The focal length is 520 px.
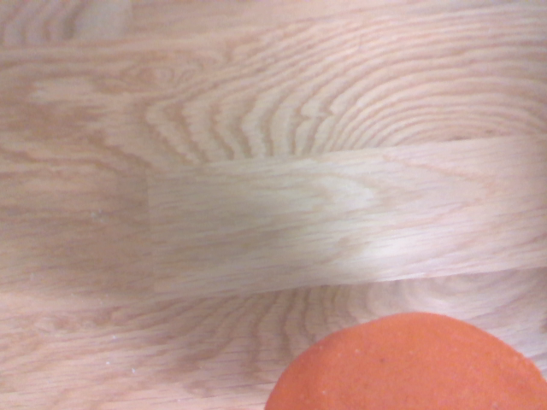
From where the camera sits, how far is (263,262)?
0.619ft

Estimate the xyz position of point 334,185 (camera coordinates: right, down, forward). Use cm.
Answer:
(2.2, -0.5, 19.1)

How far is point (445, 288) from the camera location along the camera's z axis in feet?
0.62

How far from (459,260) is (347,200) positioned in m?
0.05

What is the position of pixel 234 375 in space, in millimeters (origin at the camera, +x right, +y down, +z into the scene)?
(-14, 63, 186)

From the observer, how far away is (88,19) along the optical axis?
0.629 ft

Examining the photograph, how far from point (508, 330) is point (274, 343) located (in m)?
0.08

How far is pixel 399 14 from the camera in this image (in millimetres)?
196

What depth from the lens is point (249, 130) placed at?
19.2 centimetres

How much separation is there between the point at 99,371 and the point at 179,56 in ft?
0.38

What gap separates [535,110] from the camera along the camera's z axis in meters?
0.20

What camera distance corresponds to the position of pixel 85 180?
7.42 inches

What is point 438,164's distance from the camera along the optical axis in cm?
19.3

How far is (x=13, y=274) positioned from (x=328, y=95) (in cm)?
13.1

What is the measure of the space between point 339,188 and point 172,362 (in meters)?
0.09

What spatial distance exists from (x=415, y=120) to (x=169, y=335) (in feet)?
0.39

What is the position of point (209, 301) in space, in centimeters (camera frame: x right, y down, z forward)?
(-2.3, 3.7, 18.7)

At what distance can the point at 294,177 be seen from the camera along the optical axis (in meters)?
0.19
